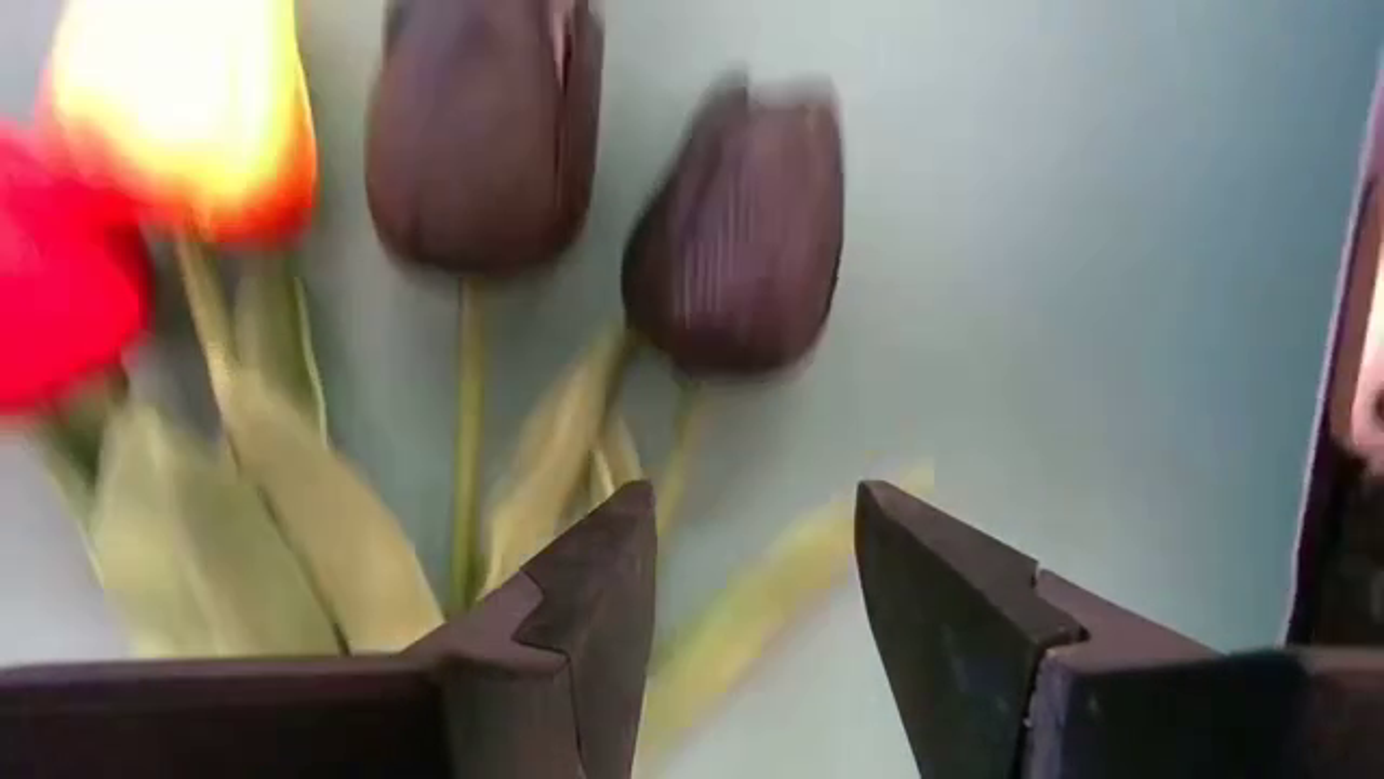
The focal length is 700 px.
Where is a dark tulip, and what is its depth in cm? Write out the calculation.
Position in the image: (732, 252)
Edge pixels: (639, 224), (842, 234)
Apparent size = √((842 - 639)² + (234 - 224)²) = 203 px
Actual size ≈ 2.8 cm
Depth = focal length · actual size / apparent size = 700 · 2.8 / 203 = 9.7 cm
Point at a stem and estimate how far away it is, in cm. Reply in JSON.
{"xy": [472, 314], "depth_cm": 11.7}
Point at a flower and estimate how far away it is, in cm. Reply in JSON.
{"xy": [74, 256], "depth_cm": 9.5}
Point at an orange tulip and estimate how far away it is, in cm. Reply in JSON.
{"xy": [176, 111], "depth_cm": 8.7}
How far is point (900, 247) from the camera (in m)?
0.124
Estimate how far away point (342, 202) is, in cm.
11.4
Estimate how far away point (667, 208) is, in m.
0.096
